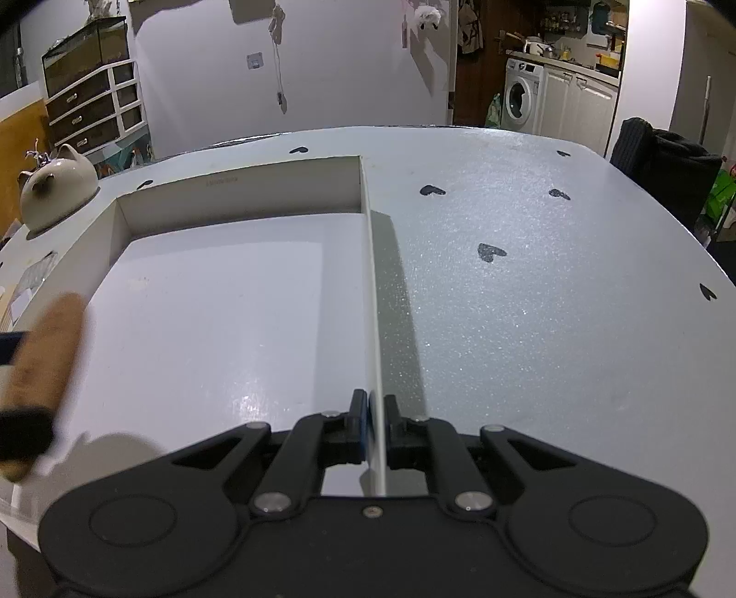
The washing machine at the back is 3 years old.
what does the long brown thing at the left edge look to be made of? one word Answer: wood
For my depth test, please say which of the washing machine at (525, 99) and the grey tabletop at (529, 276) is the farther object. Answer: The washing machine
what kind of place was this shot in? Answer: a room in a home
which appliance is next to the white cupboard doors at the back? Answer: the washing machine
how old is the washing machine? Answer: 3 years
